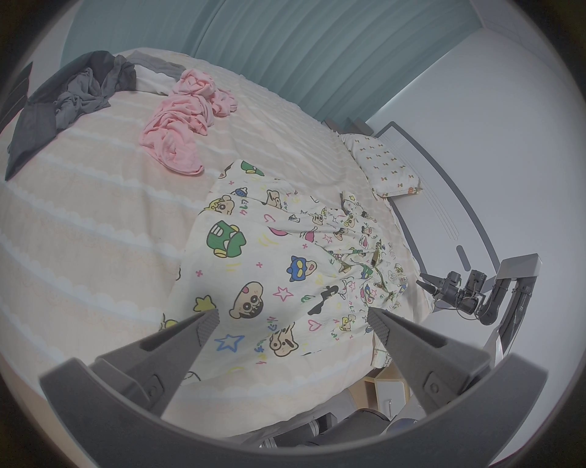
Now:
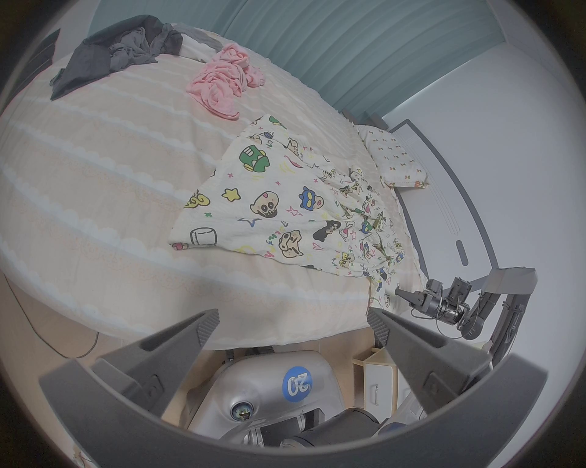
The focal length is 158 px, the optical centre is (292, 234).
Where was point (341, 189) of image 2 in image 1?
[335, 232]
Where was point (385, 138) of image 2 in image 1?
[372, 145]
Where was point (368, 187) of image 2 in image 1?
[363, 214]
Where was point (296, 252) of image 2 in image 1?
[291, 345]
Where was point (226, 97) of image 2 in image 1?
[186, 143]
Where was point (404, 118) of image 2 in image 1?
[389, 121]
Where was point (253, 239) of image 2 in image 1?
[239, 353]
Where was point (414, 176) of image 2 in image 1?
[407, 183]
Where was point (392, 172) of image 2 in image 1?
[384, 182]
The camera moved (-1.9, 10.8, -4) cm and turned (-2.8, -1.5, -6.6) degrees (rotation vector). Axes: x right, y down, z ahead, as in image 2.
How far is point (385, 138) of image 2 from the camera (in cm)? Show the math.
Same point in image 1: (372, 145)
Lens distortion: too large to triangulate
Depth by eye ≈ 104.1 cm
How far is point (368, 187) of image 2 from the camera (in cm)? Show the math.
Same point in image 1: (363, 214)
Lens distortion: too large to triangulate
Depth by eye ≈ 53.9 cm
